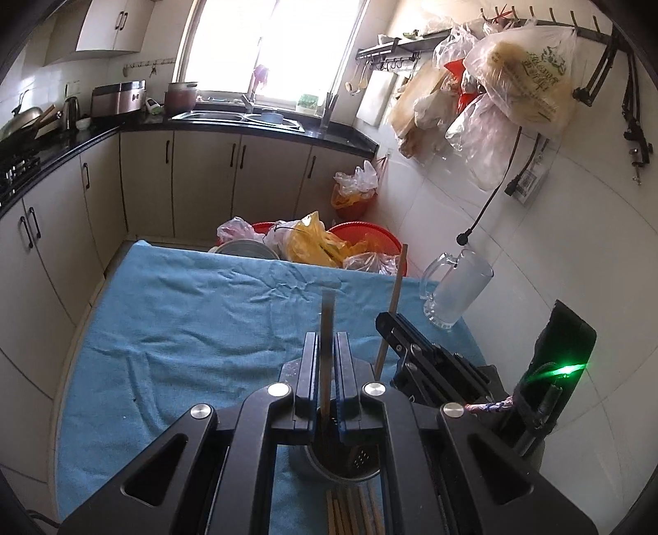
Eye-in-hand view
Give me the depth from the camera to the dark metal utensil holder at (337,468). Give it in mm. 160 mm
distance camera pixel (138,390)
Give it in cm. 21.9 cm
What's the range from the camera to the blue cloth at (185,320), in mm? 318 mm
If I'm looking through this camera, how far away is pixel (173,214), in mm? 1269 mm
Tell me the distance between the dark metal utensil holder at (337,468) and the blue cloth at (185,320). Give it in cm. 27.9 cm
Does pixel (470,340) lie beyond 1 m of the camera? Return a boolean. False
